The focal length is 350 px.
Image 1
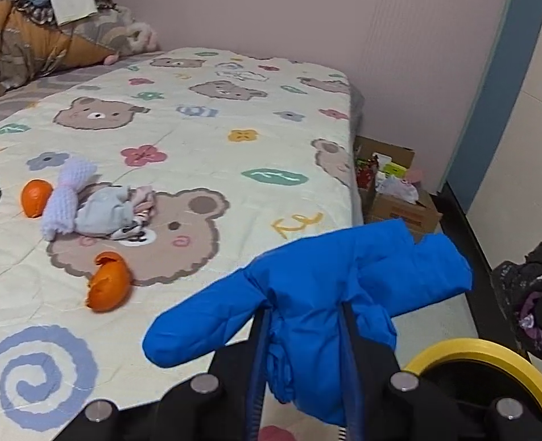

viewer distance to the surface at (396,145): 173 cm.
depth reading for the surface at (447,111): 156 cm.
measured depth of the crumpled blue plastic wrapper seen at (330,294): 11 cm.
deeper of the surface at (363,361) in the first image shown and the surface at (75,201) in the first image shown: The surface at (75,201) in the first image shown.
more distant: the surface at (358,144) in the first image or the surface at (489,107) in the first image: The surface at (358,144) in the first image.
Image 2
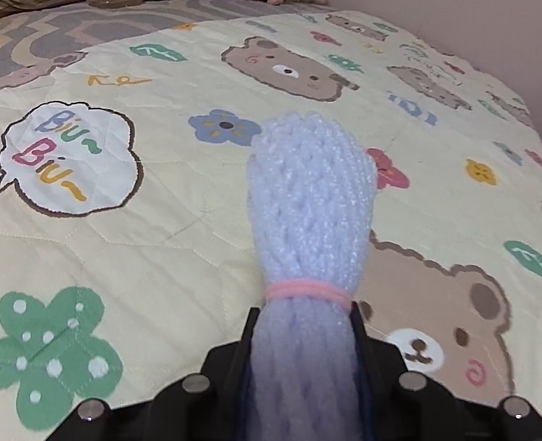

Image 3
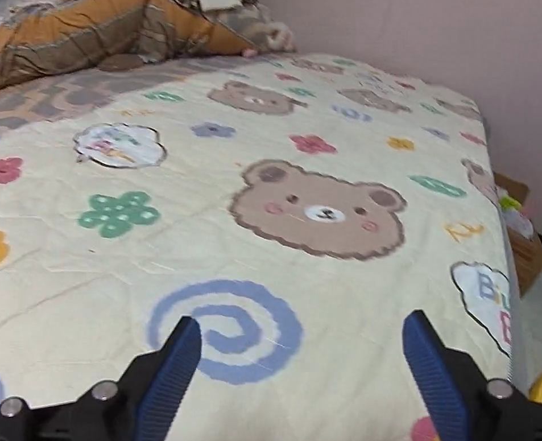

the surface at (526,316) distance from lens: 110 cm.
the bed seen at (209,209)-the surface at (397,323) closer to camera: The surface at (397,323).
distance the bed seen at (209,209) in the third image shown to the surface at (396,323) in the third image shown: 24 cm.
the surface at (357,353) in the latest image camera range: 26 cm.
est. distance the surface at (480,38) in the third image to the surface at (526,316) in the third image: 128 cm.
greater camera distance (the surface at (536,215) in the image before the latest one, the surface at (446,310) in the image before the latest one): The surface at (536,215) in the image before the latest one.
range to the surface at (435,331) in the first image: 109 cm.
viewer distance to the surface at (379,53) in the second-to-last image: 85 cm.
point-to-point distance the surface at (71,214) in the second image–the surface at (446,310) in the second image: 31 cm.
